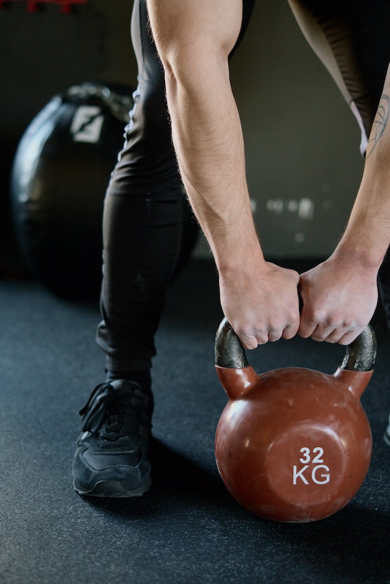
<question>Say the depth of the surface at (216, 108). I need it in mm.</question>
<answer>I'd estimate 1220 mm.</answer>
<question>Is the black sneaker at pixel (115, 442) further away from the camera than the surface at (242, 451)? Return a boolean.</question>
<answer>true</answer>
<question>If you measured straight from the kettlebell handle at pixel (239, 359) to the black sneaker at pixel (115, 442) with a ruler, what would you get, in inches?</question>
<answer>Close to 10.5 in.</answer>
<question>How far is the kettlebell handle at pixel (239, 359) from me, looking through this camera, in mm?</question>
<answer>1304 mm or so.</answer>
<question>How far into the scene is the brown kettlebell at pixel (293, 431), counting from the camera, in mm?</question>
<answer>It's 1245 mm away.</answer>
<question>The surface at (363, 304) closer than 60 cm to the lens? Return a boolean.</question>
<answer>false</answer>
